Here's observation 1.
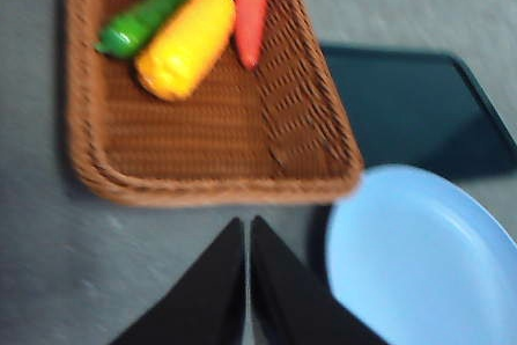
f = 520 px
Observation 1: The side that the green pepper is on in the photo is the left.
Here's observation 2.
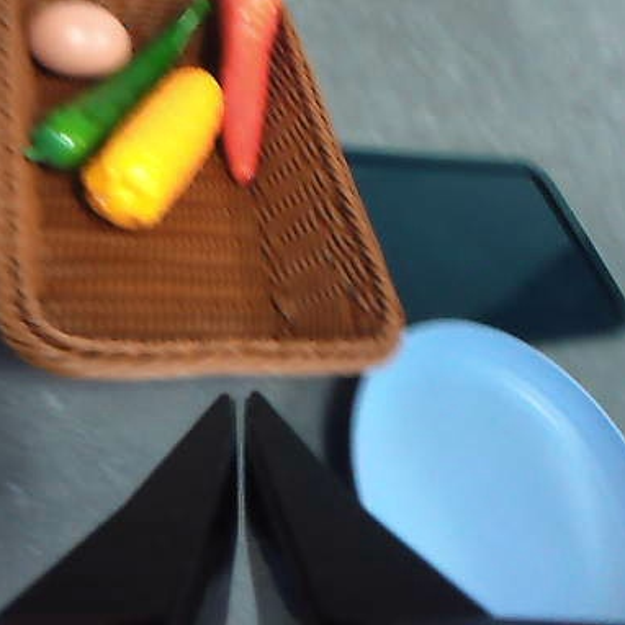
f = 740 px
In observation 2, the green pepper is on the left.
